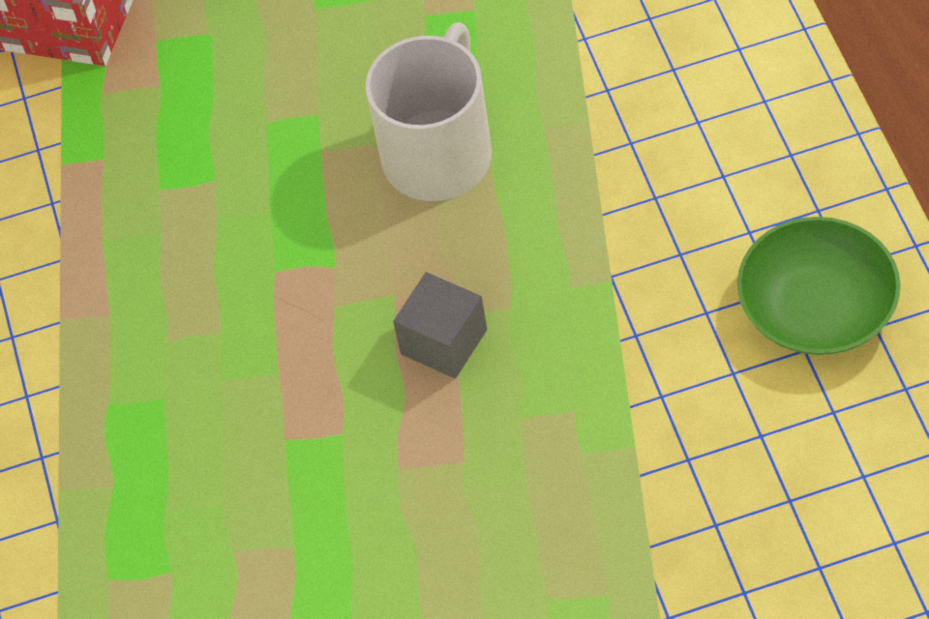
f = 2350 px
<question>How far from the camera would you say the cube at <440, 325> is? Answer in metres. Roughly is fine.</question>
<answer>roughly 1.6 meters</answer>
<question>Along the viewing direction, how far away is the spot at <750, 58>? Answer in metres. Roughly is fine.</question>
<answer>roughly 1.8 meters</answer>
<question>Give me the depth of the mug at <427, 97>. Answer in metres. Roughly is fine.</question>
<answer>roughly 1.7 meters</answer>
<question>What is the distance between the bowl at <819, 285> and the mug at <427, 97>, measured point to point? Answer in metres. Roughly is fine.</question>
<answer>roughly 0.3 meters</answer>
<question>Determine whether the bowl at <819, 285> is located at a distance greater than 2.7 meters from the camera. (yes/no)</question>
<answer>no</answer>
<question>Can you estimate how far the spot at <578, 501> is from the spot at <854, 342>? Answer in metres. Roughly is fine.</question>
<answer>roughly 0.2 meters</answer>
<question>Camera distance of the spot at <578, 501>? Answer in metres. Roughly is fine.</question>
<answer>roughly 1.6 meters</answer>
